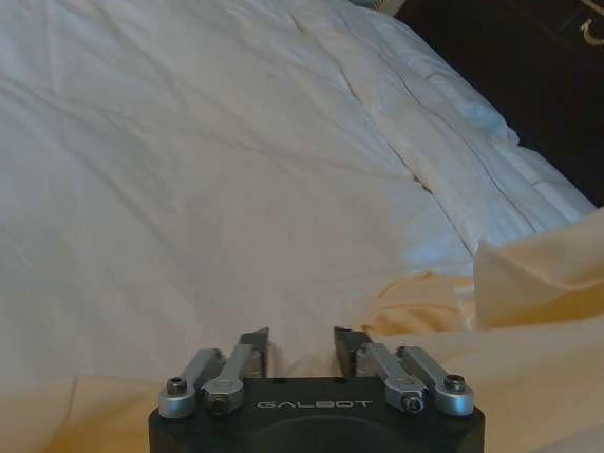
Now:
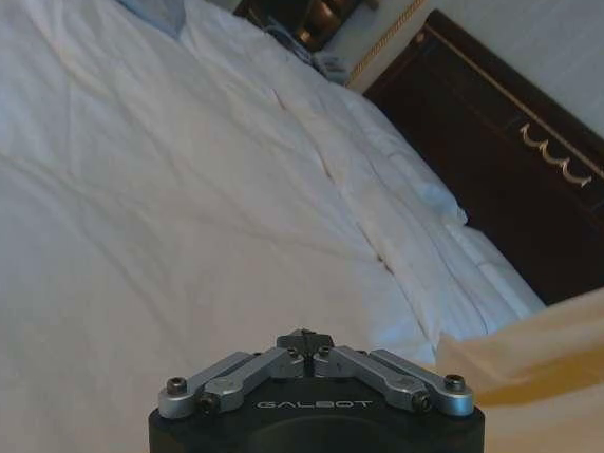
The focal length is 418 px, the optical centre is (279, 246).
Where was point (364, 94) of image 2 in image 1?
[396, 16]
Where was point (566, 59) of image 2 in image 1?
out of view
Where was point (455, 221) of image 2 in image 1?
[505, 141]
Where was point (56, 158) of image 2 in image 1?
[34, 75]
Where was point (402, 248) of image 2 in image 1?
[441, 165]
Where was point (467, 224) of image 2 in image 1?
[519, 144]
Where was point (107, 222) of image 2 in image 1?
[94, 138]
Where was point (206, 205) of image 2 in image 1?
[211, 124]
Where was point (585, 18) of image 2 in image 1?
out of view
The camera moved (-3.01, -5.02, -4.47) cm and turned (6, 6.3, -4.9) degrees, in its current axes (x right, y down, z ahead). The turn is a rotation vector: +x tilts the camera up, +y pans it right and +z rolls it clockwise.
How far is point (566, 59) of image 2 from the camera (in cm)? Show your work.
In image 1: out of view, so can't triangulate
Depth by eye: about 168.4 cm
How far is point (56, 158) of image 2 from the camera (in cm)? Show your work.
In image 1: (34, 75)
Lens distortion: small
Without the rotation = (34, 75) rotated by (-6, -6.3, 4.9) degrees = (-6, 91)
Parallax in y = 91 - 158 = -67 px
Pixels from centre = 91 - 246 = -155 px
Depth = (focal length * move down - pixels from centre * move ahead) / parallax = (418 * (-5.02) - (-155) * (-4.47)) / (-67) = (-2098.36 - 692.85) / (-67) = -2791.21 / (-67) = 41.7 cm
